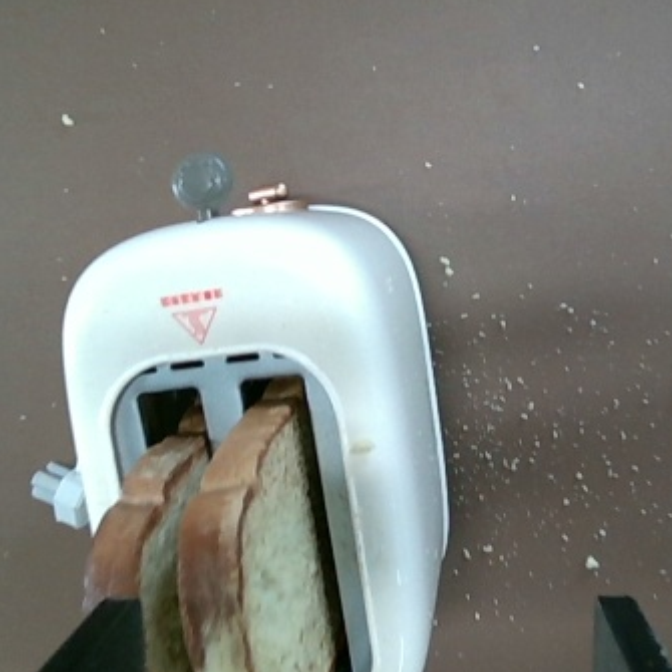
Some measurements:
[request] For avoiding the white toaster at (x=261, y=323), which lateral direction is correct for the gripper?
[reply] right
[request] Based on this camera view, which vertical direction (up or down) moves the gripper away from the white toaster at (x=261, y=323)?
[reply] down
